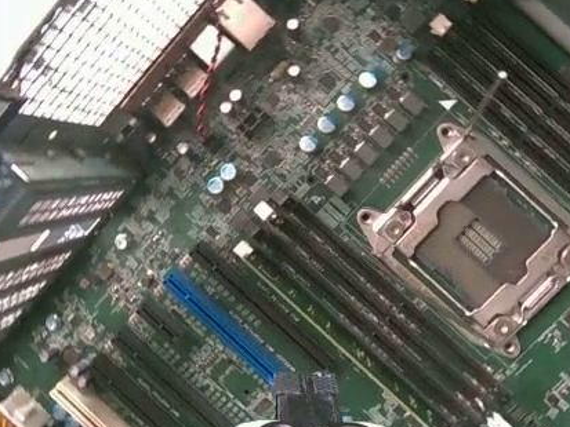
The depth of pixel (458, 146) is 26 cm.
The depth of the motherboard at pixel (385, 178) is 26 cm.
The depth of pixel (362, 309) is 27 cm.
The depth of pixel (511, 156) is 26 cm.
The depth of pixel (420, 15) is 25 cm.
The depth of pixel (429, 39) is 24 cm.
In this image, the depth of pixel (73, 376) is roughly 28 cm.
